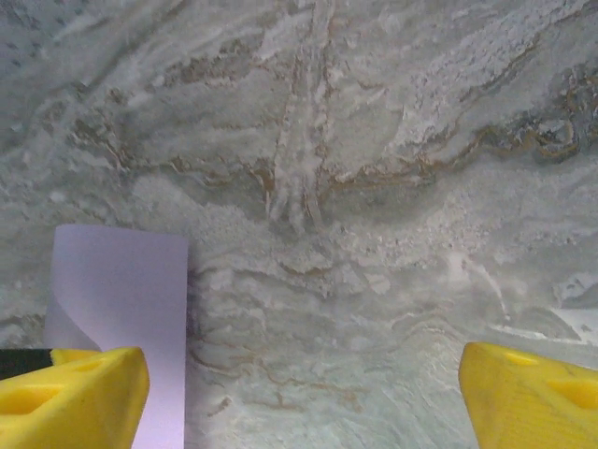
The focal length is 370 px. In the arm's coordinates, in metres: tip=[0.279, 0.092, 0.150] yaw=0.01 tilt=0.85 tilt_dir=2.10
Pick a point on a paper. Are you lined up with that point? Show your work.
Paper: at (119, 280)
Going straight down, the gripper lands at: (420, 339)
Error right in the picture ≈ -0.198 m
Error up in the picture ≈ 0.044 m
Picture right, in the arm's axes = (cos(yaw), sin(yaw)) = (cos(0.01), sin(0.01)) = (1.000, 0.010)
Picture up, in the arm's axes = (-sin(yaw), cos(yaw)) = (-0.010, 1.000)
Move = error right × picture right + error up × picture up = -0.198 × (1.000, 0.010) + 0.044 × (-0.010, 1.000) = (-0.198, 0.042) m
Target = tip + move = (0.279, 0.092) + (-0.198, 0.042) = (0.081, 0.134) m
Distance to move = √((-0.198)² + 0.042²) = 0.202 m
Lined up (within 0.02 m)? 0.202 ≥ 0.02, so no
